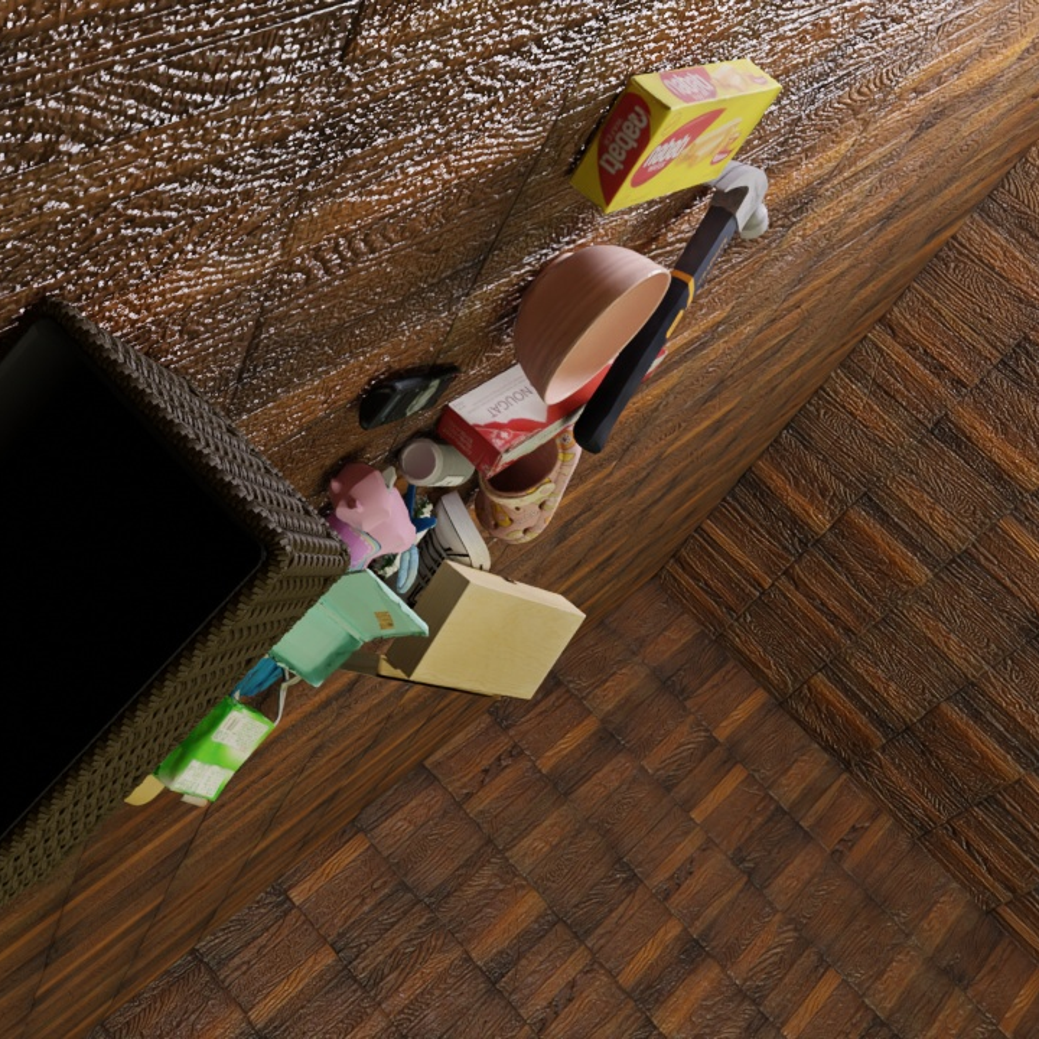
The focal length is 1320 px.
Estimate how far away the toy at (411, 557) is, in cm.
136.9
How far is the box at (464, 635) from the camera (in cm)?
148.5
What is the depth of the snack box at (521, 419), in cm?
127.7
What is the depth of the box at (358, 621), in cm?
119.4
